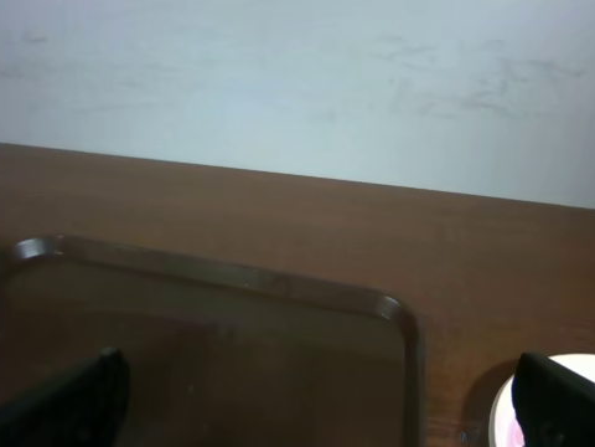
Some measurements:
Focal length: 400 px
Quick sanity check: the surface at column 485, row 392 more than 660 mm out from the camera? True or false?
false
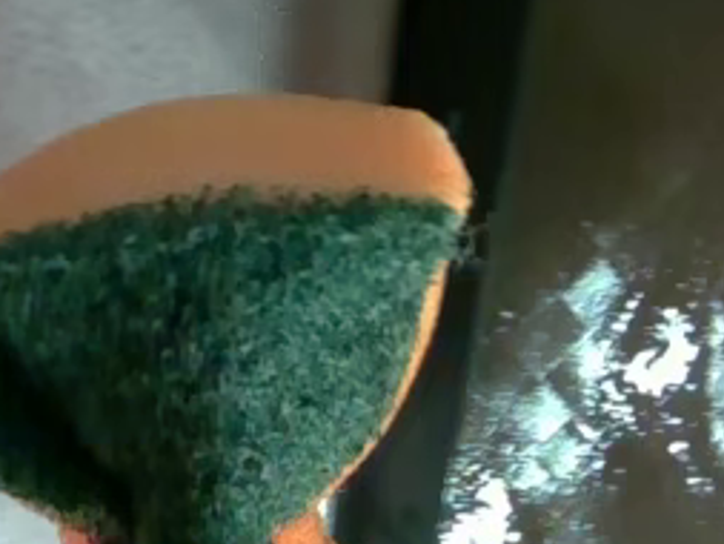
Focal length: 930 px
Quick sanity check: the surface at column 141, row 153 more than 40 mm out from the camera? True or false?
true
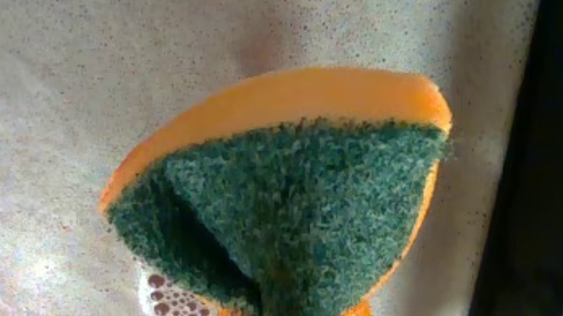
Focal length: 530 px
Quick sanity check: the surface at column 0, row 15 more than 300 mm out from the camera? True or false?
false
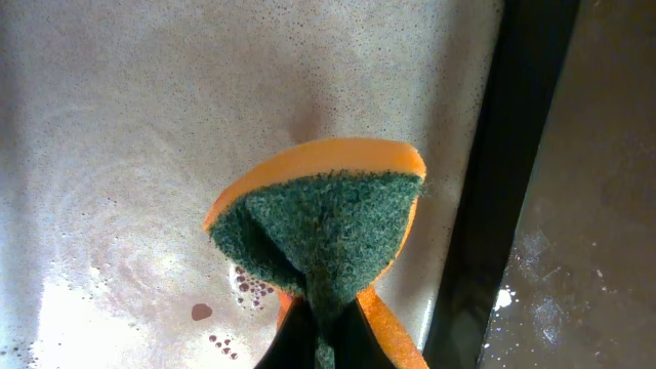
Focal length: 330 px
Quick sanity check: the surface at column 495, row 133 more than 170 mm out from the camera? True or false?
false
